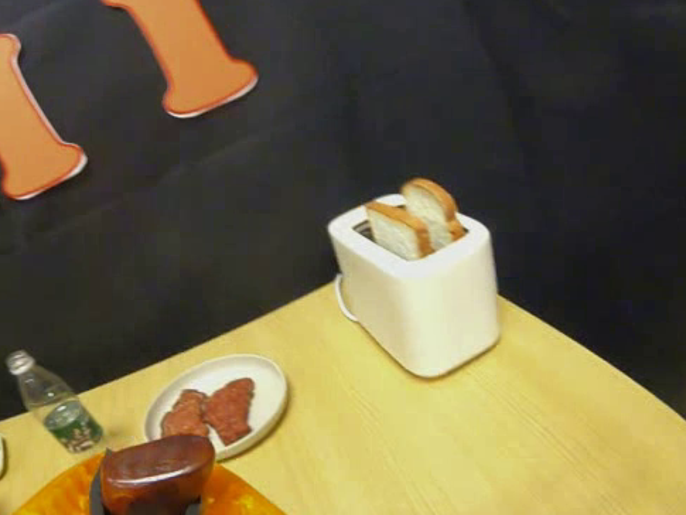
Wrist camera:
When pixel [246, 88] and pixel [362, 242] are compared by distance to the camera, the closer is pixel [362, 242].
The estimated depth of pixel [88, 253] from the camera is 66.3 centimeters.
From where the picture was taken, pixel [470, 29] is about 76.5 centimeters away.
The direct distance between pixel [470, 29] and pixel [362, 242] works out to 57.7 centimeters.
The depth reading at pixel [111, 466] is 9.5 centimeters.
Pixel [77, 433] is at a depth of 44.3 centimeters.
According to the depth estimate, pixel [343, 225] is 60.5 centimeters from the camera.
